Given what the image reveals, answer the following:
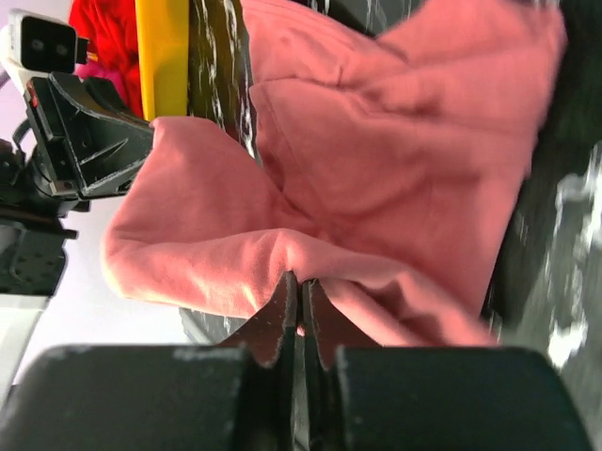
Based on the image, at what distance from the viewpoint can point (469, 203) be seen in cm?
20.8

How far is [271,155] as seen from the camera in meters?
0.295

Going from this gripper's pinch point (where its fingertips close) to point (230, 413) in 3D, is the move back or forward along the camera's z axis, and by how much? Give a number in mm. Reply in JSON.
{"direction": "back", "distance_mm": 117}

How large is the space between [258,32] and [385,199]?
0.168m

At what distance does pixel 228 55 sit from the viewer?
1.259ft

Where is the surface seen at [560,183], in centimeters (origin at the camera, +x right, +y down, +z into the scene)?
(12.6, -2.3, 17.9)

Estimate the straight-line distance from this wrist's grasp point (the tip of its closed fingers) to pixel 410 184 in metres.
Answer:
0.114

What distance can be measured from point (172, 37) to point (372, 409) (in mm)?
479

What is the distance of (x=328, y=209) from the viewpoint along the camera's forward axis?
10.49 inches

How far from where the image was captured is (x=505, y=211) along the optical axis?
197 mm

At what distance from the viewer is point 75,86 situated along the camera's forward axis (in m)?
0.295

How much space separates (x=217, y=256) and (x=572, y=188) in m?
0.172

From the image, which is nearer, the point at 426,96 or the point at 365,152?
the point at 426,96

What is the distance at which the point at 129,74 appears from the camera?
476 mm

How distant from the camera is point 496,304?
0.227m

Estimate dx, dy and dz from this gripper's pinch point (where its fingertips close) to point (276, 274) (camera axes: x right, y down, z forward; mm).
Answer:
(-10, 0, 6)

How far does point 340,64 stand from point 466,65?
0.278ft

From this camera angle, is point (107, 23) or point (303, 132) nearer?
point (303, 132)

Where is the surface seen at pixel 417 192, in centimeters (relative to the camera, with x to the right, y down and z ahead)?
(7.0, -2.3, 22.8)

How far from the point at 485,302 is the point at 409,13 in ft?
0.595

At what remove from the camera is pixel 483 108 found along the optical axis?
189 millimetres

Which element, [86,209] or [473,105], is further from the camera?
[86,209]

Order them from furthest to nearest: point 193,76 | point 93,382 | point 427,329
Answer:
point 193,76 → point 427,329 → point 93,382

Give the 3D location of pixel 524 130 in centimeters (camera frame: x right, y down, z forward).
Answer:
(10.8, -4.9, 18.0)

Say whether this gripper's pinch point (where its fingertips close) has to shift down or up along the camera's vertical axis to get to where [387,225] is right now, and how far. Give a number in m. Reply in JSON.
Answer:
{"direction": "up", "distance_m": 0.022}

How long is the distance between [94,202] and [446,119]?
71.9 centimetres

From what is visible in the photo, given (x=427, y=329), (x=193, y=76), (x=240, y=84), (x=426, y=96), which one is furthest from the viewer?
(x=193, y=76)
